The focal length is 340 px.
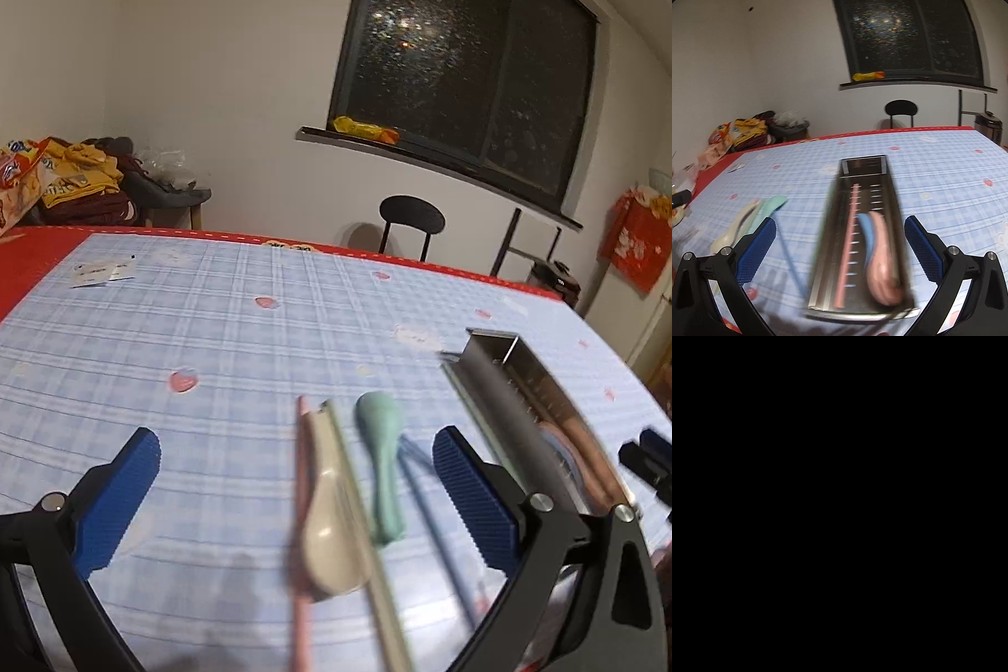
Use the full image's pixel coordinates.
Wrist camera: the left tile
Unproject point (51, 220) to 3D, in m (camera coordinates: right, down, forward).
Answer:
(-0.589, -0.247, 0.500)

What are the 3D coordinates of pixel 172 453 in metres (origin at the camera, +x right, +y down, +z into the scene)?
(-0.112, 0.083, 0.209)

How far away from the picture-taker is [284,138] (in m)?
1.08

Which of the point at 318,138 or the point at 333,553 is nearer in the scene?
the point at 333,553

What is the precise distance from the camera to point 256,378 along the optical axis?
0.29m

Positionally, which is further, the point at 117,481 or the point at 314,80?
the point at 314,80

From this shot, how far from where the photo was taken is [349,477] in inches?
9.13

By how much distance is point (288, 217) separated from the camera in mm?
1257

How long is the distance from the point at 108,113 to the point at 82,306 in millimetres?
1089

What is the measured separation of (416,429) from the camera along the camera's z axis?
0.949ft

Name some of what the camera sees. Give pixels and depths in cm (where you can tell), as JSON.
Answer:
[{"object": "black chair", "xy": [411, 219], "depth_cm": 115.8}, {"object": "blue checked cloth", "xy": [164, 325], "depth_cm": 31.9}, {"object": "dark window", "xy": [464, 75]}, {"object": "blue chopstick", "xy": [437, 539], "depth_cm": 20.2}, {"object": "mint spoon", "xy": [384, 463], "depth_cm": 24.3}, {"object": "cream spoon", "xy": [331, 542], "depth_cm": 18.0}]

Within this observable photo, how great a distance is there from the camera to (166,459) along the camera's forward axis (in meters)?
0.20

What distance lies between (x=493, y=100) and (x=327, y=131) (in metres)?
0.86

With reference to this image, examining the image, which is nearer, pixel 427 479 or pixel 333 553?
pixel 333 553

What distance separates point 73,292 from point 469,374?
482 mm

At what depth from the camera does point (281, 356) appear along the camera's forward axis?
0.33 meters

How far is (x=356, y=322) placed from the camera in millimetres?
411

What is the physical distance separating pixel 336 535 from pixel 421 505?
0.07m
